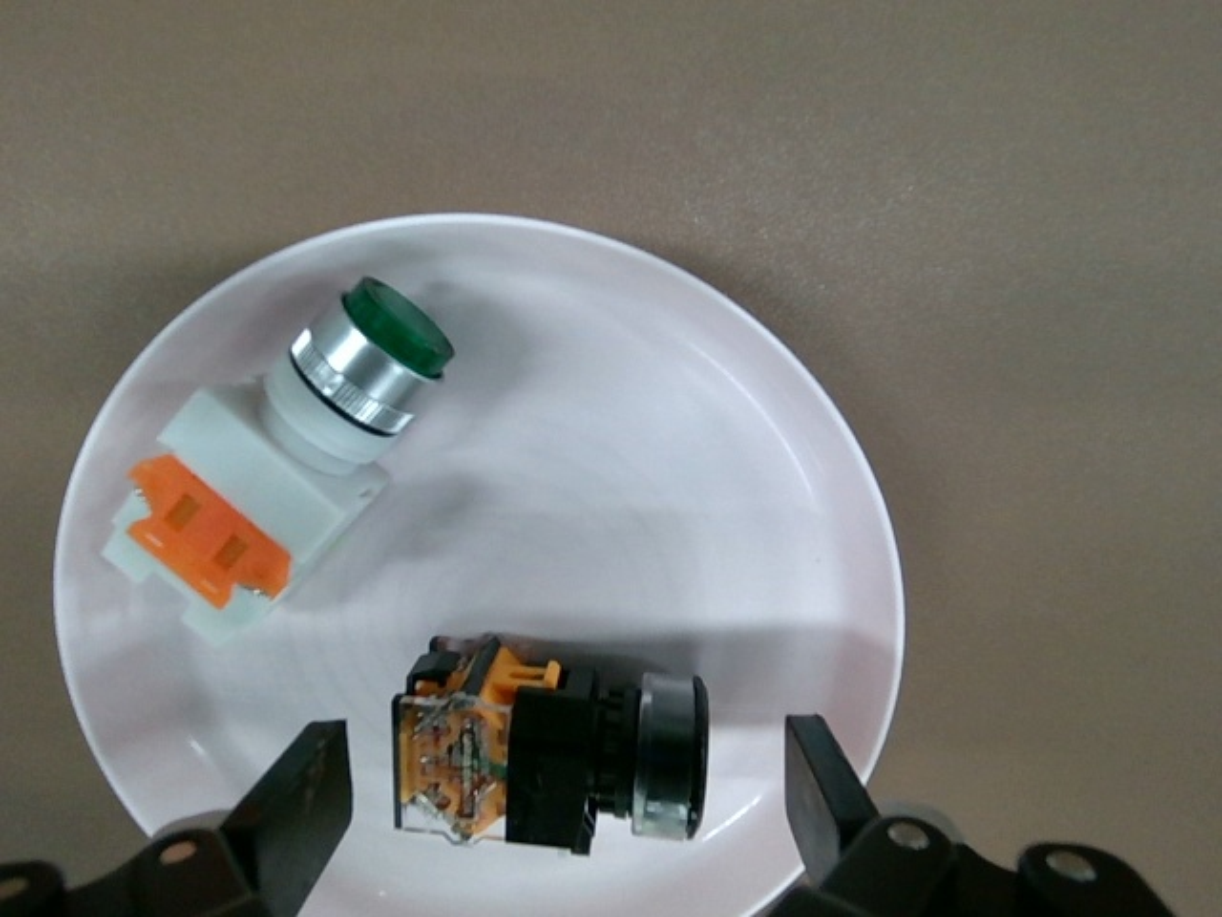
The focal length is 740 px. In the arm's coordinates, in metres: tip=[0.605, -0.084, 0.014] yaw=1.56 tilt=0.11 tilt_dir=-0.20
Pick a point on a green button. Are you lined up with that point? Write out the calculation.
Green button: pixel (379, 310)
Where the gripper would land: (566, 730)
Offset right in the picture: about -0.031 m
Offset up in the picture: about 0.093 m
Picture right, in the arm's axes = (cos(yaw), sin(yaw)) = (cos(1.56), sin(1.56)) = (0.011, 1.000)
Picture up, in the arm's axes = (-sin(yaw), cos(yaw)) = (-1.000, 0.011)
Move = offset right * picture right + offset up * picture up = -0.031 * (0.011, 1.000) + 0.093 * (-1.000, 0.011) = (-0.093, -0.030) m
New position = tip + move = (0.605, -0.084) + (-0.093, -0.030) = (0.512, -0.114) m
Length of the move = sqrt((-0.093)^2 + (-0.030)^2) = 0.098 m
Lined up (within 0.02 m)? 0.098 >= 0.02, so no
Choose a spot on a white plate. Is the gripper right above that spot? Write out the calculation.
White plate: pixel (631, 478)
Where the gripper would land: (566, 730)
Offset right in the picture: about 0.015 m
Offset up in the picture: about 0.054 m
Picture right, in the arm's axes = (cos(yaw), sin(yaw)) = (cos(1.56), sin(1.56)) = (0.011, 1.000)
Picture up, in the arm's axes = (-sin(yaw), cos(yaw)) = (-1.000, 0.011)
Move = offset right * picture right + offset up * picture up = 0.015 * (0.011, 1.000) + 0.054 * (-1.000, 0.011) = (-0.054, 0.016) m
New position = tip + move = (0.605, -0.084) + (-0.054, 0.016) = (0.551, -0.068) m
Length of the move = sqrt((-0.054)^2 + 0.016^2) = 0.056 m
Lined up (within 0.02 m)? 0.056 >= 0.02, so no
